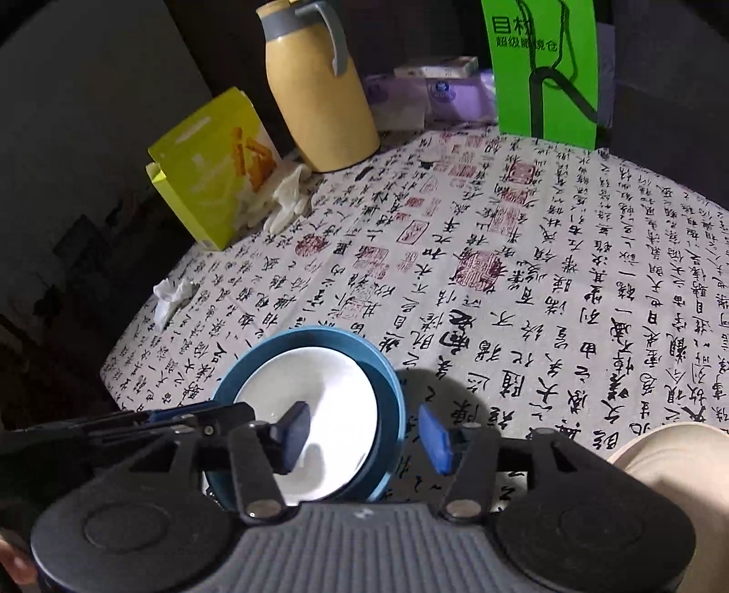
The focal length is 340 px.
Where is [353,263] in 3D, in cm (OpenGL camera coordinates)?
(-1.4, 7.6, -38.7)

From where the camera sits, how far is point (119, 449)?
109 mm

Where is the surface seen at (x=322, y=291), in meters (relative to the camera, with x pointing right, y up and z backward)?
(-0.047, 0.042, -0.373)

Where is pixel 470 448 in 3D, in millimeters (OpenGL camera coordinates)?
(27, -31, -81)

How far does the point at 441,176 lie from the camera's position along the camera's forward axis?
44.1cm

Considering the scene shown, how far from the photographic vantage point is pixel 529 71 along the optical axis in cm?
36.4

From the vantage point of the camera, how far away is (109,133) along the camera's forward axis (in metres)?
1.510

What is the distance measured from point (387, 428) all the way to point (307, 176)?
1.561 feet

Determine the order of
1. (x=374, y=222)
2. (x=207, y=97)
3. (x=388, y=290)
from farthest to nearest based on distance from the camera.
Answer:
(x=207, y=97), (x=374, y=222), (x=388, y=290)

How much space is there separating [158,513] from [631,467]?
278 mm

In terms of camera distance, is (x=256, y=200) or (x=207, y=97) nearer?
(x=256, y=200)

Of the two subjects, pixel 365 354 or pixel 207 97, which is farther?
pixel 207 97

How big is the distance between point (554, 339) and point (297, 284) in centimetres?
28.3

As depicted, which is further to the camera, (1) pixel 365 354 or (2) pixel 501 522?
(1) pixel 365 354

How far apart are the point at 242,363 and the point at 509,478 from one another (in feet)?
0.725

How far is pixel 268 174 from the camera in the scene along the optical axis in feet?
1.744

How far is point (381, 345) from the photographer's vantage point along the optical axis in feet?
1.024

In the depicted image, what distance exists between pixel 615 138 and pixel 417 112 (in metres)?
0.354

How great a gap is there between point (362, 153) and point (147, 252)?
1.677 m

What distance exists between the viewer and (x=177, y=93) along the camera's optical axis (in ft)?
5.933

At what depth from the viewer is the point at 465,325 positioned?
0.298m

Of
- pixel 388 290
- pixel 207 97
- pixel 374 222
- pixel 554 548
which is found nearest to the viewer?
pixel 554 548

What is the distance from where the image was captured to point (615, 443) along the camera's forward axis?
19.9 centimetres
